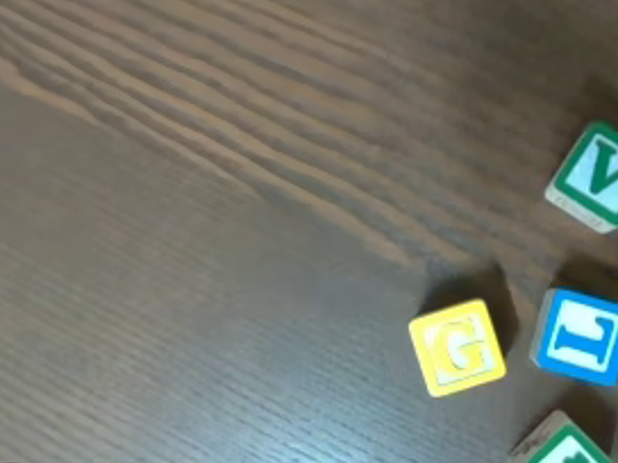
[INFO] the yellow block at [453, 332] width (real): 3.0 centimeters
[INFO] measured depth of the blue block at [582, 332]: 27.1 centimeters
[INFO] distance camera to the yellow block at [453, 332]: 27.6 centimeters
